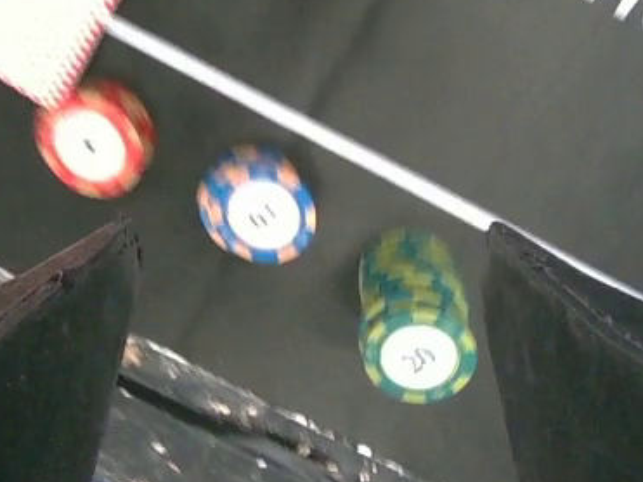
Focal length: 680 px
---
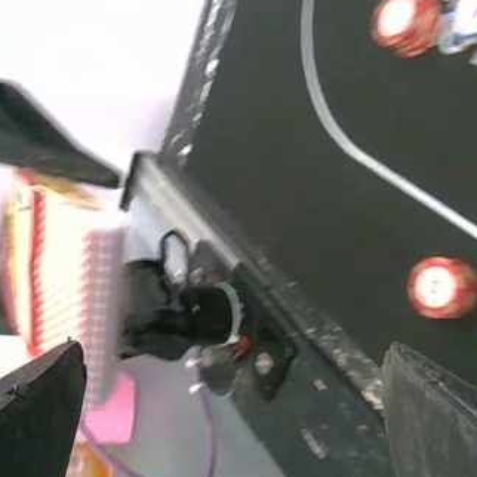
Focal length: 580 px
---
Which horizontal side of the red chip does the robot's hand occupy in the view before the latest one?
right
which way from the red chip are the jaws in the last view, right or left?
left
